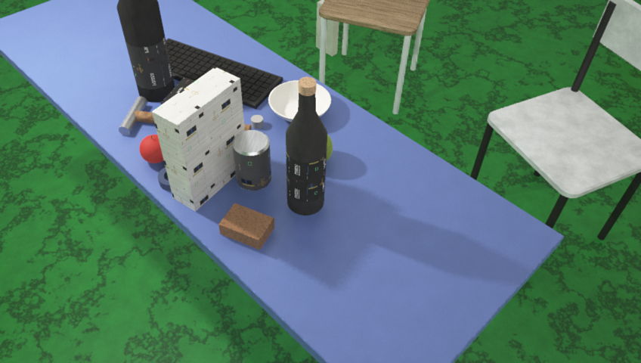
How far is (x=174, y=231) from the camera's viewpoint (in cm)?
218.7

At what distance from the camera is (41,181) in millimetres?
2347

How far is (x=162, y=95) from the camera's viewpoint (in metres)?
1.35

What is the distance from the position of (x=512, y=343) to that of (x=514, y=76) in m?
1.56

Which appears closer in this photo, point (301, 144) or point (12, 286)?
point (301, 144)

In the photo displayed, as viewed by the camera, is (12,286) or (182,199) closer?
(182,199)

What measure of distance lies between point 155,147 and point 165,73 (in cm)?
23.3

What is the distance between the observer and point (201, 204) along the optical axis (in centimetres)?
113.6

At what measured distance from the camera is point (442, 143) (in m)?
2.58

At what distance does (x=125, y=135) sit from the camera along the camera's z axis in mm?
1276

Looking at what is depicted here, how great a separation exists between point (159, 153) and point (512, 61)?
7.834 feet

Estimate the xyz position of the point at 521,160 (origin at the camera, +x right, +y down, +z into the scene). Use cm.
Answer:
(89.7, -9.3, 251.6)

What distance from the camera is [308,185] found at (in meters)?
1.07

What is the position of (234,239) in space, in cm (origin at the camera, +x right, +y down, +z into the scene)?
(-16.5, 11.1, 108.2)

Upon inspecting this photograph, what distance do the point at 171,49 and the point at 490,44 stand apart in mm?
2185

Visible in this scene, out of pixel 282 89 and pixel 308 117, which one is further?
pixel 282 89

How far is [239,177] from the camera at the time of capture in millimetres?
1150

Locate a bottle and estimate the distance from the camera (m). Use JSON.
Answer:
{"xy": [306, 153], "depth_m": 1.006}

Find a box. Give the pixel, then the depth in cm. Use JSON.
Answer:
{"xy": [246, 226], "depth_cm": 106.8}
